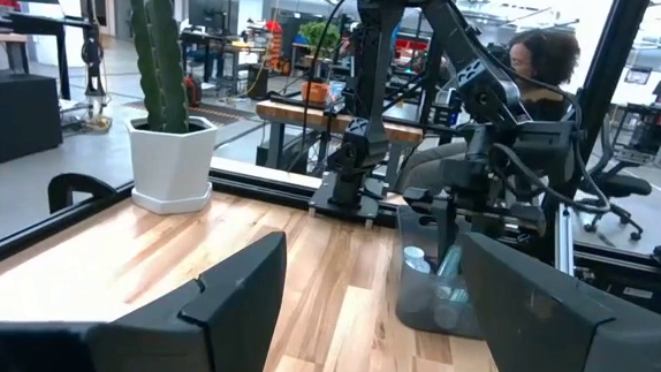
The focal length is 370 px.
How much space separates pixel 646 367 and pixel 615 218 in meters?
4.29

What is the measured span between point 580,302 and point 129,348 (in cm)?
7.0

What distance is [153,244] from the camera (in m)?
0.55

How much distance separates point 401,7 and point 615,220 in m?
3.86

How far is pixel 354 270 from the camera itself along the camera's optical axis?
0.55 metres

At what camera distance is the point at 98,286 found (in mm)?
448

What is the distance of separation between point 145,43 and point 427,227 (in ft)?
1.71

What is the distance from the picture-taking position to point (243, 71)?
5390 mm

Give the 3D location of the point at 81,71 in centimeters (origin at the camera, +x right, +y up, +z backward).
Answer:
(-301.7, 138.2, -462.1)

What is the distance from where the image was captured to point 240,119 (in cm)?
474.2

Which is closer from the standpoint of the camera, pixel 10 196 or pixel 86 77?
pixel 10 196

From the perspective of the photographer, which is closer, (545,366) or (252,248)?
(545,366)

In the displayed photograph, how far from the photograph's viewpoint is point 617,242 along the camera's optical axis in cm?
290.0

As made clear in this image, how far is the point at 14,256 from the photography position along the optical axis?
48.1 centimetres

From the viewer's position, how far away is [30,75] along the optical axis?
9.952ft

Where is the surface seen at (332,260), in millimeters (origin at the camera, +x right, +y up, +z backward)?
(3, -114, -569)

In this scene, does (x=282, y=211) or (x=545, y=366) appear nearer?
(x=545, y=366)
